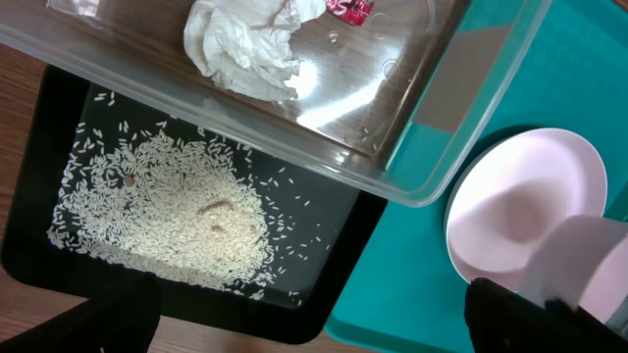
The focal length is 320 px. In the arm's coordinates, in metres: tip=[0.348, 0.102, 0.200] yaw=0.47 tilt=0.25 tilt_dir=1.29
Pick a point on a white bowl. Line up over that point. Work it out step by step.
White bowl: at (533, 182)
Going straight down, the gripper lands at: (275, 154)
Gap right in the image: about 0.276 m
Gap up in the image: about -0.038 m
Image right, in the arm's axes = (cos(yaw), sin(yaw)) = (cos(0.47), sin(0.47)) = (0.892, 0.453)
Image up, in the arm's axes = (-sin(yaw), cos(yaw)) = (-0.453, 0.892)
Move = gap right * image right + gap up * image up = 0.276 * (0.892, 0.453) + (-0.038) * (-0.453, 0.892) = (0.263, 0.091) m
Target = tip + move = (0.348, 0.102) + (0.263, 0.091) = (0.611, 0.193) m
Distance to move = sqrt(0.263^2 + 0.091^2) = 0.278 m
Lined up before the move (within 0.02 m)? 0.278 >= 0.02, so no
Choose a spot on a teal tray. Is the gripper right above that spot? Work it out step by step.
Teal tray: at (399, 305)
Going straight down, the gripper lands at: (275, 154)
Gap right in the image: about 0.137 m
Gap up in the image: about -0.181 m
Image right, in the arm's axes = (cos(yaw), sin(yaw)) = (cos(0.47), sin(0.47)) = (0.892, 0.453)
Image up, in the arm's axes = (-sin(yaw), cos(yaw)) = (-0.453, 0.892)
Move = gap right * image right + gap up * image up = 0.137 * (0.892, 0.453) + (-0.181) * (-0.453, 0.892) = (0.204, -0.099) m
Target = tip + move = (0.348, 0.102) + (0.204, -0.099) = (0.552, 0.003) m
Distance to move = sqrt(0.204^2 + (-0.099)^2) = 0.227 m
Lined up (within 0.02 m)? 0.227 >= 0.02, so no
